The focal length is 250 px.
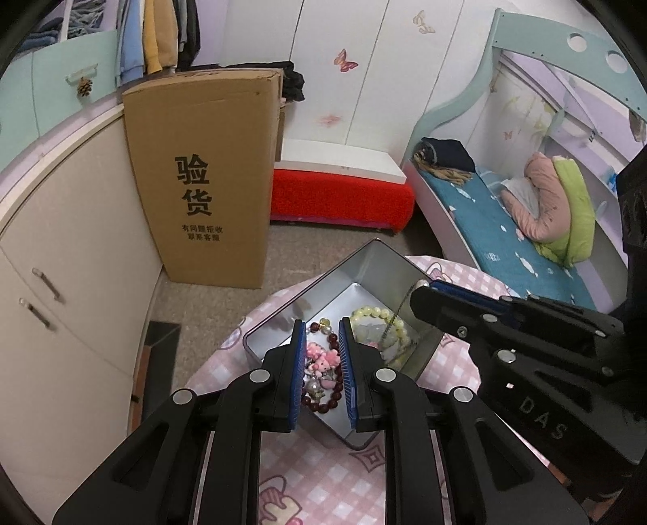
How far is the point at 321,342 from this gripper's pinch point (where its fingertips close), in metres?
0.09

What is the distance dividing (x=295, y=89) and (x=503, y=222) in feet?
4.04

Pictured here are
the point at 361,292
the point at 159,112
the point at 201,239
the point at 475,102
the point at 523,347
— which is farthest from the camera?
the point at 475,102

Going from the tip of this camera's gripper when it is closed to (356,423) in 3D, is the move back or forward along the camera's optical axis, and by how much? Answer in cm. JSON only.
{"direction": "back", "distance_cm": 6.6}

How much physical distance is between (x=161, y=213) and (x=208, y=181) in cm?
22.9

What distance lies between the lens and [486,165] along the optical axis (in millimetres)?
1402

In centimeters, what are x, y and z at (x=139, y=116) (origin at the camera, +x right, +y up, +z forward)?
(-48.6, 41.5, 44.7)

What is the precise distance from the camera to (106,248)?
0.51 metres

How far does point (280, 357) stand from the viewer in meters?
0.09

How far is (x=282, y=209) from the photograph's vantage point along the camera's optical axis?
119.8 centimetres

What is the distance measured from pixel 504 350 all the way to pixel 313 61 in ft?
4.46

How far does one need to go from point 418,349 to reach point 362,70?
4.387 feet

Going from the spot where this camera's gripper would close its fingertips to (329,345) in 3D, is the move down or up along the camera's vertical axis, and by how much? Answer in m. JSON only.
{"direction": "down", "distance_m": 0.032}

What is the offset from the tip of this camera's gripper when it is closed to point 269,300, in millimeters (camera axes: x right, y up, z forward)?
(-46, 5, 99)

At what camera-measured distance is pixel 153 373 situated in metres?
0.73

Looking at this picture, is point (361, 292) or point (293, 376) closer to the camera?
point (293, 376)

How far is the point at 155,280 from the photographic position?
883 mm

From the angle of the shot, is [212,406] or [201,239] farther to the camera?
[201,239]

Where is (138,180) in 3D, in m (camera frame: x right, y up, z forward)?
(-0.573, 0.282, 0.604)

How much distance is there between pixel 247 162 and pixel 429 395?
696 millimetres

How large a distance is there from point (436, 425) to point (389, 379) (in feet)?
0.07

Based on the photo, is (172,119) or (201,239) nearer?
(172,119)

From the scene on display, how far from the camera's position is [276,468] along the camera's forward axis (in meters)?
0.14

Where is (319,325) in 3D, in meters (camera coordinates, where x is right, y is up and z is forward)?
(0.000, -0.050, 0.219)

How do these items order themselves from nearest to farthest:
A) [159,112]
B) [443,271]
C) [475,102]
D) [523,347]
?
1. [523,347]
2. [443,271]
3. [159,112]
4. [475,102]

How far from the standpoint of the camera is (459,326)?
96 mm

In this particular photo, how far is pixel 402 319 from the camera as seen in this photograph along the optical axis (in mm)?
240
